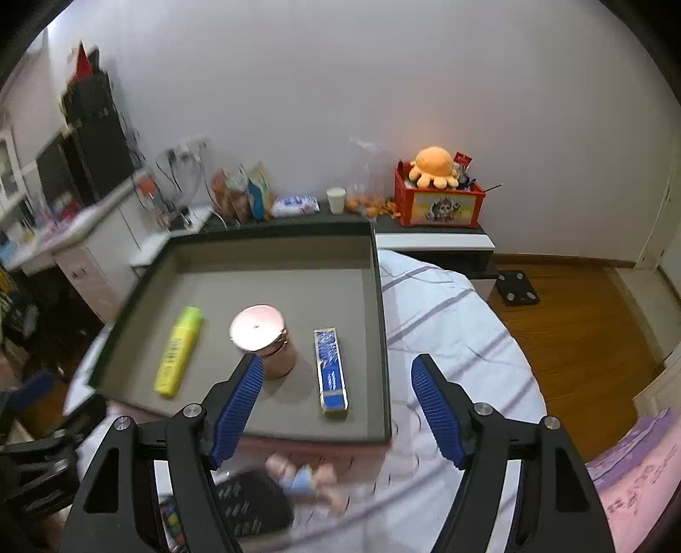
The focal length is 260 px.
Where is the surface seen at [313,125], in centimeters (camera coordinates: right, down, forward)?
(-8.5, -64.7, 87.9)

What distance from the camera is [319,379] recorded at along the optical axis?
225 millimetres

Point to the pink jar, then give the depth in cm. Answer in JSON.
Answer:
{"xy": [263, 340], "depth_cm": 19.4}

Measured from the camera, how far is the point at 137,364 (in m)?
0.23

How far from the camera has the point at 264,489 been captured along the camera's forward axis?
11.2 cm

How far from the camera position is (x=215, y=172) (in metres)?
1.00

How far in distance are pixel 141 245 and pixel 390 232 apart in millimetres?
1084

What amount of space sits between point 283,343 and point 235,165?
105.6 centimetres

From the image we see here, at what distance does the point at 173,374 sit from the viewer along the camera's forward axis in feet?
0.71

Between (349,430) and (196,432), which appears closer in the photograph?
(196,432)

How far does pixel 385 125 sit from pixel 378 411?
101.5 cm

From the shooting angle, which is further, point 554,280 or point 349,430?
point 554,280

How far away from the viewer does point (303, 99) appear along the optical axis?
0.80 meters

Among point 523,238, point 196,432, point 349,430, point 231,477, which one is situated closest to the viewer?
point 196,432

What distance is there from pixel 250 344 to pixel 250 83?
1034mm

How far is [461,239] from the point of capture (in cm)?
88.7

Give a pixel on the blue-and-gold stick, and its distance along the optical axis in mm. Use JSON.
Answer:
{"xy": [330, 372], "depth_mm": 213}

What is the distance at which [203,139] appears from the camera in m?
0.89

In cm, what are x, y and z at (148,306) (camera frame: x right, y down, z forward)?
(-23.4, 1.8, 26.8)

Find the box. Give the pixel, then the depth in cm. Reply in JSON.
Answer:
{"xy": [379, 306], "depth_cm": 21.6}
